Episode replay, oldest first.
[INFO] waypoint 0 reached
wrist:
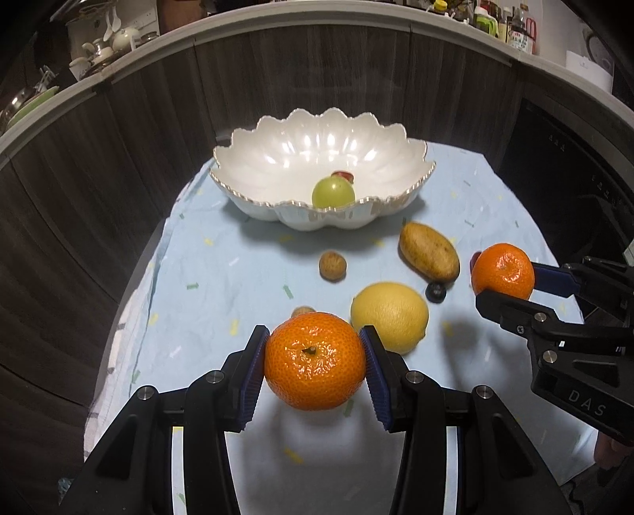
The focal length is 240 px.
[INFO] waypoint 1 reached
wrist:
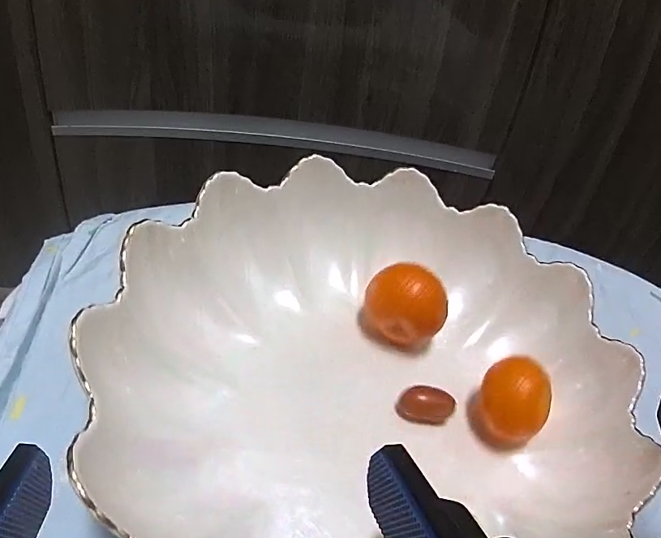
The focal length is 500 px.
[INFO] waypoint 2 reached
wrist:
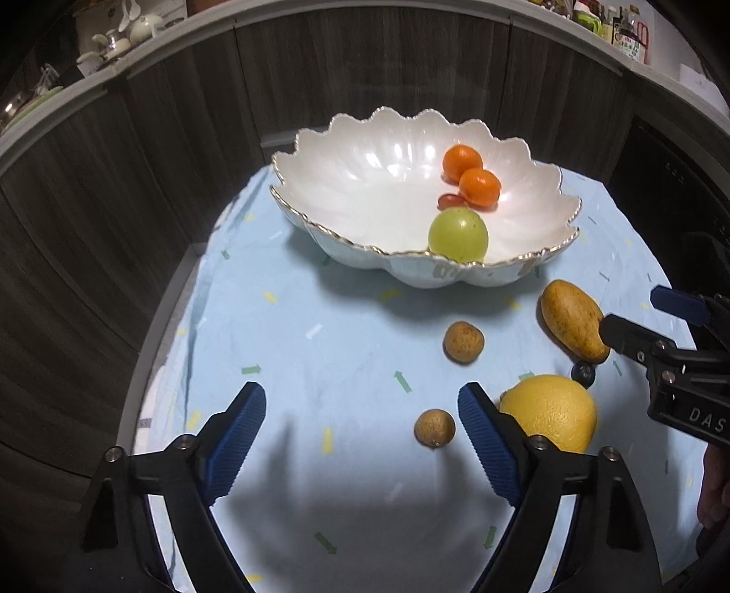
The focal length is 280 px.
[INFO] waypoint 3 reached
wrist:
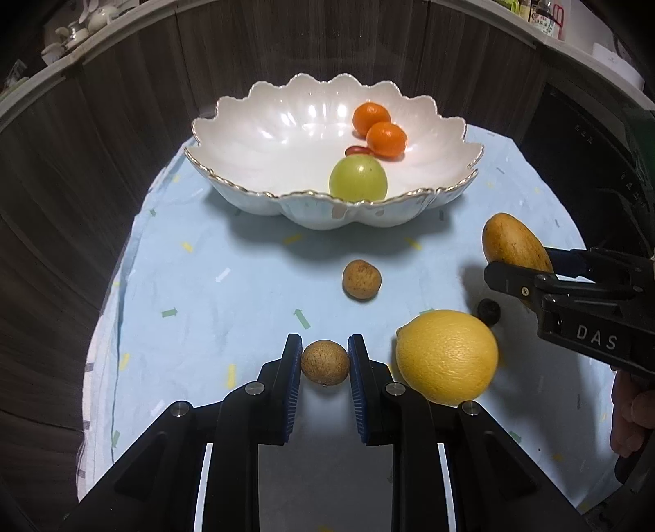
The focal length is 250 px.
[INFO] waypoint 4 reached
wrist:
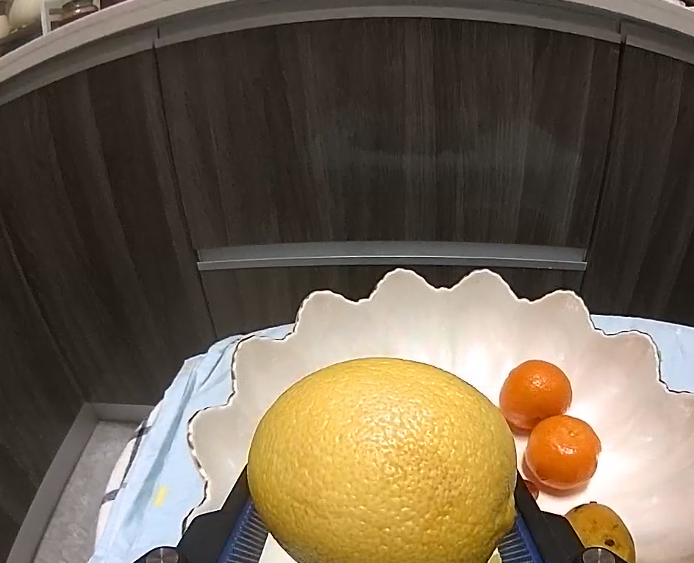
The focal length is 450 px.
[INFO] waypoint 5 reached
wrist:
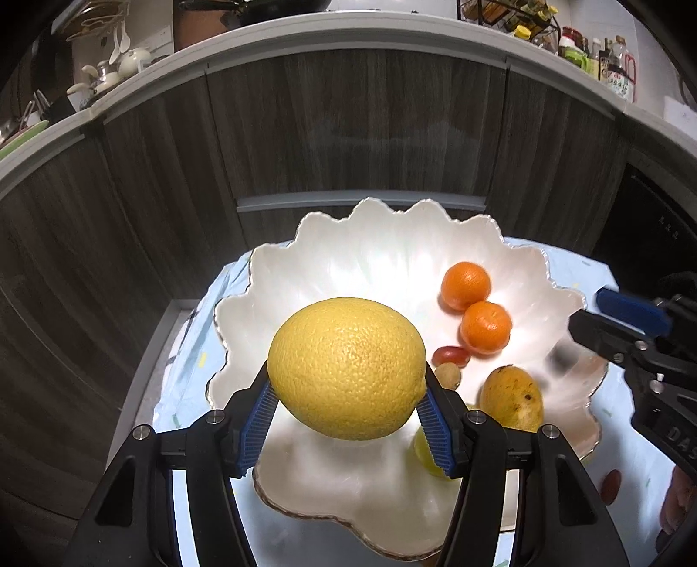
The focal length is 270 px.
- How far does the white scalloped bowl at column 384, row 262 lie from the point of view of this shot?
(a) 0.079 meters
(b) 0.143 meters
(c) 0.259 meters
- c
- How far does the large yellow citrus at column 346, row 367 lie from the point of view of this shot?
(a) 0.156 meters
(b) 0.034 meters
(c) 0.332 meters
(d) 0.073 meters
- d
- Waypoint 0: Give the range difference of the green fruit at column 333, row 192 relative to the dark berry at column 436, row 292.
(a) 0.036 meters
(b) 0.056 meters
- a
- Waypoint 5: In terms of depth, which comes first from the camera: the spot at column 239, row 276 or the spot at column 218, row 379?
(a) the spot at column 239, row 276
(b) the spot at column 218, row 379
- b
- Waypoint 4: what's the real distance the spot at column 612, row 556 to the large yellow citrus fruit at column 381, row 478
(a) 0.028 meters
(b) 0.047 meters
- b
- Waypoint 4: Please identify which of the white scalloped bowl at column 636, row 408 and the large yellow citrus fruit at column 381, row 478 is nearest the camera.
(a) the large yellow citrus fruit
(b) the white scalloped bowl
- a
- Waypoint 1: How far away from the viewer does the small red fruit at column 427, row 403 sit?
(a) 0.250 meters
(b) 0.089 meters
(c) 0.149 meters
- a
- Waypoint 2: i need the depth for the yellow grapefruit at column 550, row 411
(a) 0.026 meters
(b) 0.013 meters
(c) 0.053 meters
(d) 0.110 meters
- d
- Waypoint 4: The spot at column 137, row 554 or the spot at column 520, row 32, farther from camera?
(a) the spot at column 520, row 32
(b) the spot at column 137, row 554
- a
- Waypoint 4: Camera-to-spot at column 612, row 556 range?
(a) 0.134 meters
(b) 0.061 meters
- b
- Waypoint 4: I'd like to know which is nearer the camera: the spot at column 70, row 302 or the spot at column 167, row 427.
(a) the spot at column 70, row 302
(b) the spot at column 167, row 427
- b
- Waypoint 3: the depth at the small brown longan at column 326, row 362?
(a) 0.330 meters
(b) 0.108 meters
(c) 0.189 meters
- b
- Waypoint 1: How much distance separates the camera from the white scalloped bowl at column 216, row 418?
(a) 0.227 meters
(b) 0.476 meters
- a
